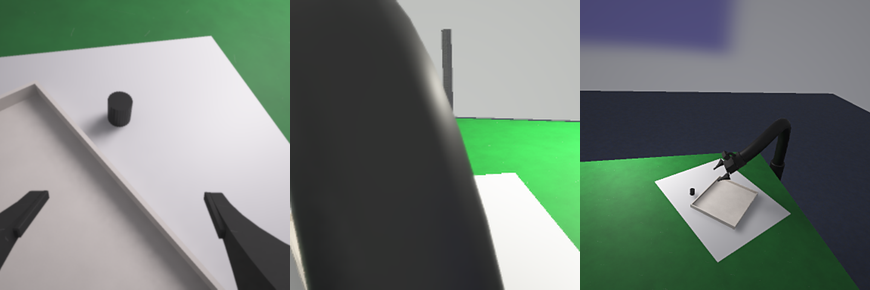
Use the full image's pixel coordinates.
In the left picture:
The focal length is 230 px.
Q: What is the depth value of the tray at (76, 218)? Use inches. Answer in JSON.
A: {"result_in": 7.4}
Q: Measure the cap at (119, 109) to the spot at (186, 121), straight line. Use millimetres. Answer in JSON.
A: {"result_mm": 82}
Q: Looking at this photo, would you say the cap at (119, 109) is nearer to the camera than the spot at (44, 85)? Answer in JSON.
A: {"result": true}
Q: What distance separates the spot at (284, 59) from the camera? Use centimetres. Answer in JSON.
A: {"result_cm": 34.7}
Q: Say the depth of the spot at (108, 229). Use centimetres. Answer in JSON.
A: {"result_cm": 18.7}
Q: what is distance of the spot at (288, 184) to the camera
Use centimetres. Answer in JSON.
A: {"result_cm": 23.4}
